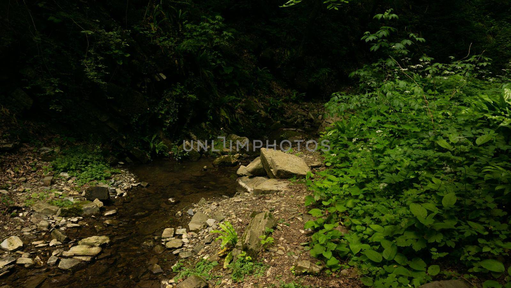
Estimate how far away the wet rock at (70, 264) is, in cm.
370.1
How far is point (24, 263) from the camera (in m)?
3.650
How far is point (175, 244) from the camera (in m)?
4.230
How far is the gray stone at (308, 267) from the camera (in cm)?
272.3
